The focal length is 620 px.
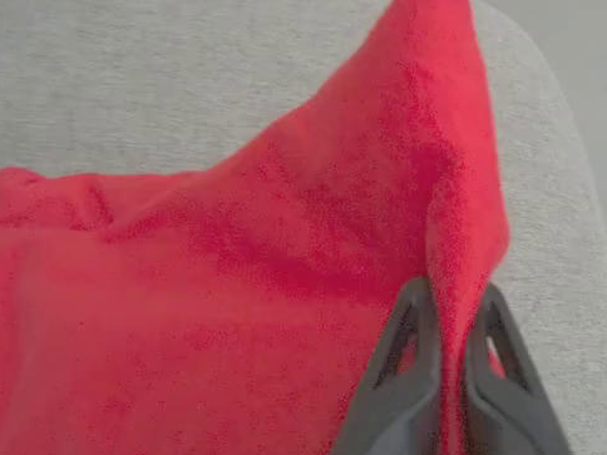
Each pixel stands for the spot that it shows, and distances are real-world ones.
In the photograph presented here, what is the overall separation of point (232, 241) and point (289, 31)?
0.189 metres

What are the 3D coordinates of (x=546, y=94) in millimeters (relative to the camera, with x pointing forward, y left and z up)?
(350, -143, 79)

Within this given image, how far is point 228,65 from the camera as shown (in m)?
0.298

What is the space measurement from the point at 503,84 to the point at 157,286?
9.56 inches

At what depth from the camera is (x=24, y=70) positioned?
27.7 centimetres

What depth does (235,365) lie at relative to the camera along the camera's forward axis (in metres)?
0.147

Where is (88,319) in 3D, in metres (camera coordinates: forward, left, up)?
(0.169, 0.053, -0.023)

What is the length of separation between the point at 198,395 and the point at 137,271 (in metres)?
0.042

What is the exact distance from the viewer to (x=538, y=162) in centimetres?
31.5

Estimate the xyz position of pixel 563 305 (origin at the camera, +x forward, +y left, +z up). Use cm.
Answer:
(27.5, -12.2, -3.7)

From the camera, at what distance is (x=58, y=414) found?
0.531ft

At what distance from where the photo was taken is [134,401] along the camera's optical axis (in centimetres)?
15.5

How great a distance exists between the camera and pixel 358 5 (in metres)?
0.341

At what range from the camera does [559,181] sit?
0.314 m

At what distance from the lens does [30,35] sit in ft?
0.937

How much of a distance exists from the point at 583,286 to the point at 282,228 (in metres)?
0.199
